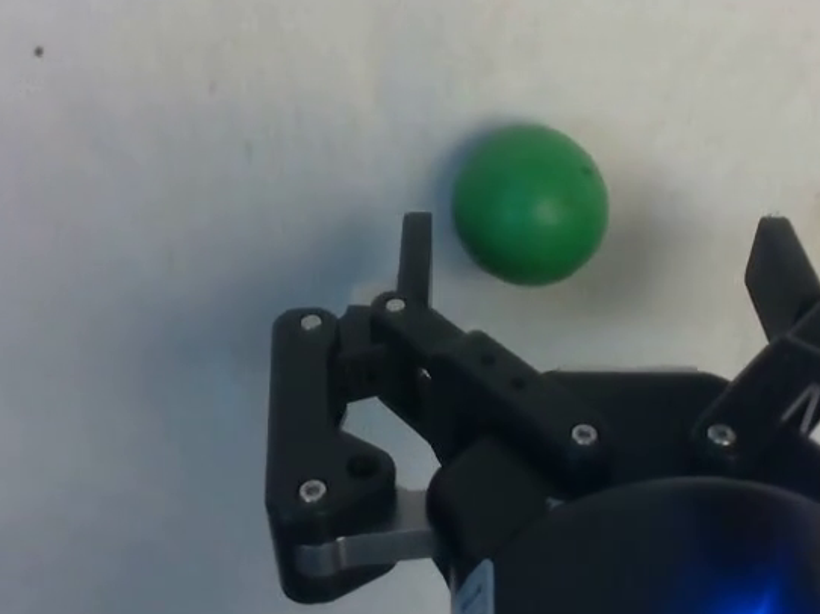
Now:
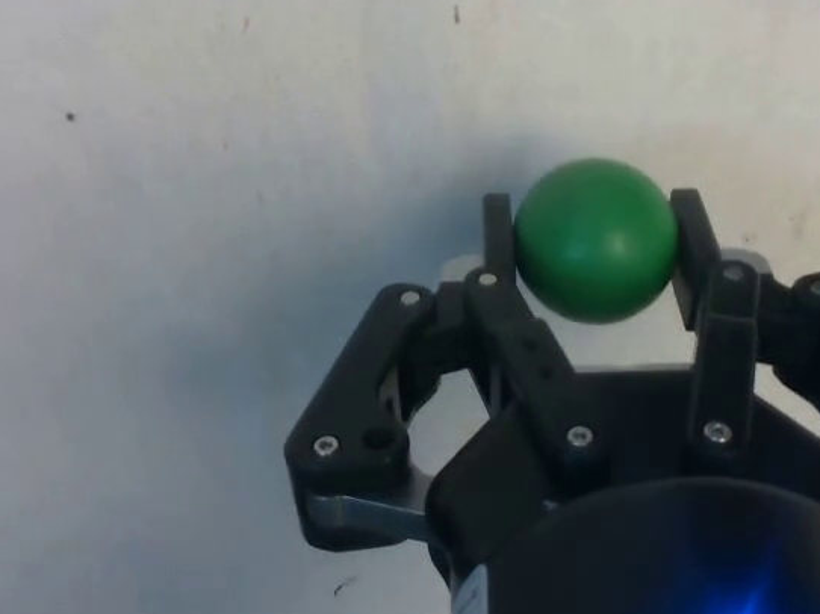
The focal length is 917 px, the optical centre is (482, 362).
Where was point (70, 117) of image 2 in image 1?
[38, 52]
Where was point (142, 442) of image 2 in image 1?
[103, 420]
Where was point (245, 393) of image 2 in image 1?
[220, 371]
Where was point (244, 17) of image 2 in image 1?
out of view
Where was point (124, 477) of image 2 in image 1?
[81, 456]
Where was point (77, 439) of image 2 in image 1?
[31, 414]
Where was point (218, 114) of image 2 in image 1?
[205, 58]
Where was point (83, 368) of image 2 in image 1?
[40, 336]
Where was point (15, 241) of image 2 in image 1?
out of view
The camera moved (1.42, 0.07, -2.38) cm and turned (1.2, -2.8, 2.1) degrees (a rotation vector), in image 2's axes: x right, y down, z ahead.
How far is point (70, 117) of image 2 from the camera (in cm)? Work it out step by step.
Match in image 1: (38, 52)
Lens distortion: small
Corrected for the turn = (38, 52) rotated by (-1.2, 2.8, -2.1) degrees = (84, 95)
Disparity in y = 95 − 117 = -22 px
Pixels from centre = 95 − 362 = -267 px
Depth = (focal length × move down − pixels from centre × move ahead) ÷ disparity = (917 × 0.07 − (-267) × (-2.38)) ÷ (-22) = (64.19 − 635.46) ÷ (-22) = -571.27 ÷ (-22) = 26.0 cm
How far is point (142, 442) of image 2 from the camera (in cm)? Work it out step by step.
Match in image 1: (103, 420)
Lens distortion: small
Corrected for the turn = (103, 420) rotated by (-1.2, 2.8, -2.1) degrees = (157, 451)
Disparity in x = 157 − 142 = 15 px
Pixels from centre = 157 − 482 = -325 px
Depth = (focal length × move right − pixels from centre × move ahead) ÷ disparity = (917 × 1.42 − (-325) × (-2.38)) ÷ 15 = (1302.14 − 773.5) ÷ 15 = 528.64 ÷ 15 = 35.2 cm
